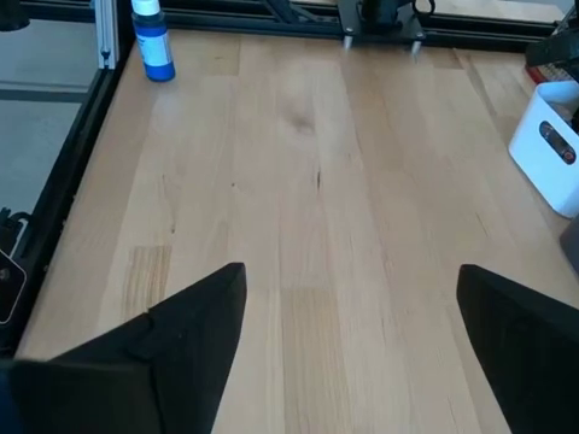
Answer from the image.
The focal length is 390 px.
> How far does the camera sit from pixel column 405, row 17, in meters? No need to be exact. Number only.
0.59
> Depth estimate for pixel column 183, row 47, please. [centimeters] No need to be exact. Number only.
54
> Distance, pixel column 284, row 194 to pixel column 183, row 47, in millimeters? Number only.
292
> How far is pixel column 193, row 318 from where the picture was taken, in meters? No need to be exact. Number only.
0.07
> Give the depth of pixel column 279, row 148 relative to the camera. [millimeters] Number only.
435
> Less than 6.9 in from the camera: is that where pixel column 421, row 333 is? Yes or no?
no
